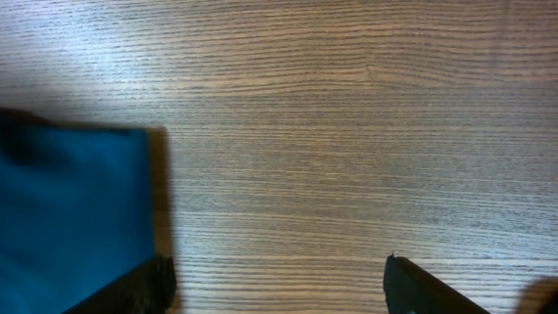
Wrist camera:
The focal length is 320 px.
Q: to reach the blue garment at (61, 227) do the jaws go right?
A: No.
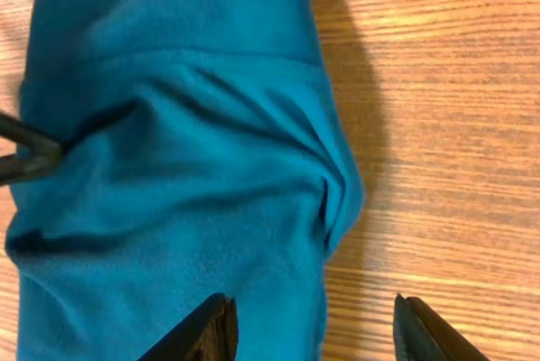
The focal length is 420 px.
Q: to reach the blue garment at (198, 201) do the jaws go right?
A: No.
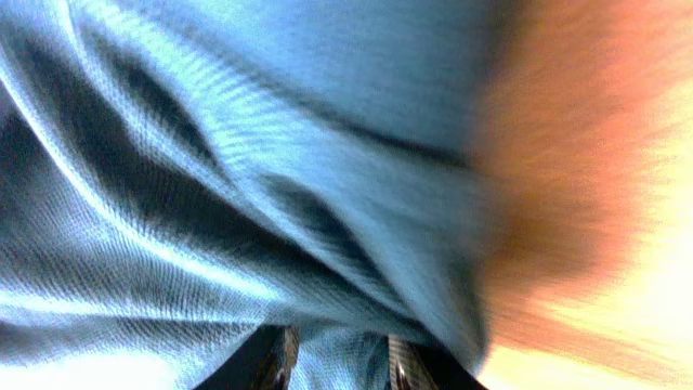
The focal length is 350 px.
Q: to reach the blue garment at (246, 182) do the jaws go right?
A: No.
